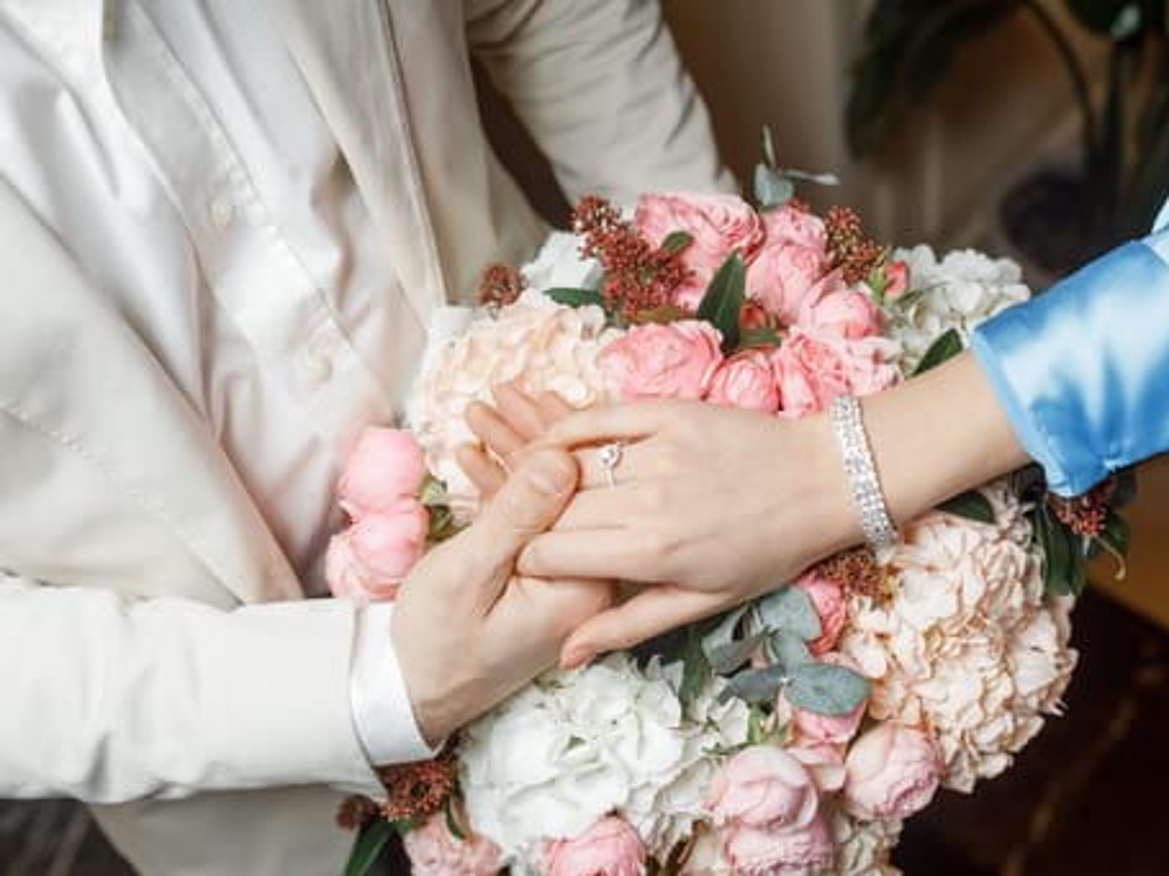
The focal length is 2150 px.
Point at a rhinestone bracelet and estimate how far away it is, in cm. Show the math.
Position in the image: (861, 473)
Opposite edges: (841, 396), (882, 548)
Size in pixels = √((882 - 841)² + (548 - 396)²) = 157 px
True size ≈ 5.9 cm
Depth = focal length · true size / size in pixels = 2150 · 5.9 / 157 = 80.8 cm
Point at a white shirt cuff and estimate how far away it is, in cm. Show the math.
Position in the image: (384, 694)
Opposite edges: (366, 607), (396, 764)
Size in pixels = √((396 - 366)² + (764 - 607)²) = 160 px
True size ≈ 6.1 cm
Depth = focal length · true size / size in pixels = 2150 · 6.1 / 160 = 82.0 cm
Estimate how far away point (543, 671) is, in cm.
83.5
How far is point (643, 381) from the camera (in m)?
0.808
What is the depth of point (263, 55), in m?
0.842
